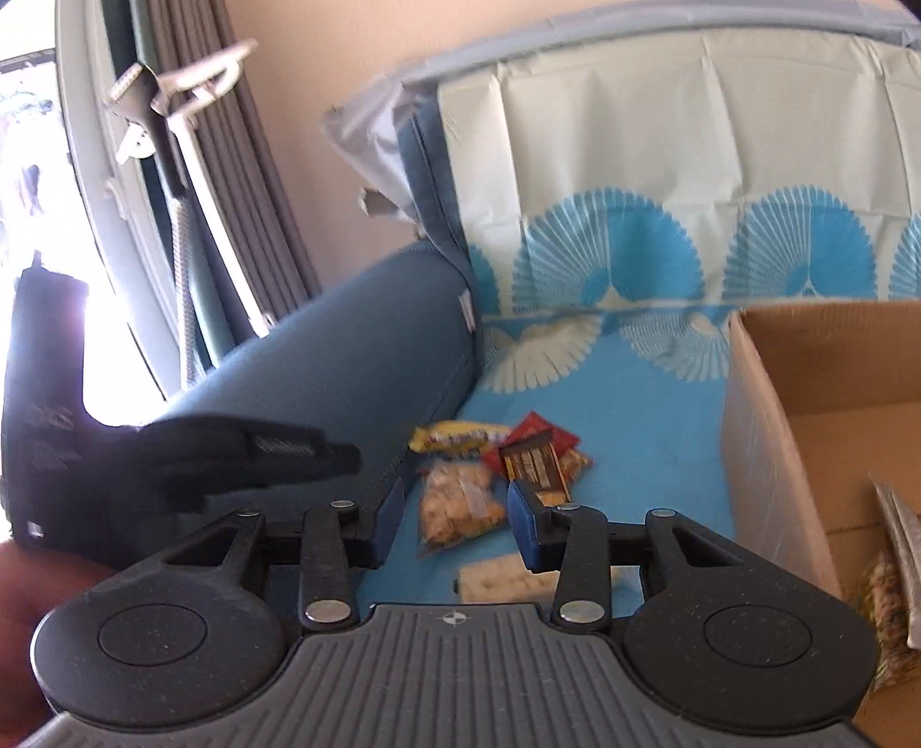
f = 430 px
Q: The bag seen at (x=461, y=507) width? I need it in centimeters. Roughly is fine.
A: 7 centimeters
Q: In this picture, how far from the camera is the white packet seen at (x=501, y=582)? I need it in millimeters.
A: 262 millimeters
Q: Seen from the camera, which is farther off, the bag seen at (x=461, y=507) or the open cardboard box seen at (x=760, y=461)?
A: the bag
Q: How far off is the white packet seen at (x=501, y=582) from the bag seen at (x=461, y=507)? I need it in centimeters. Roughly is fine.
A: 8 centimeters
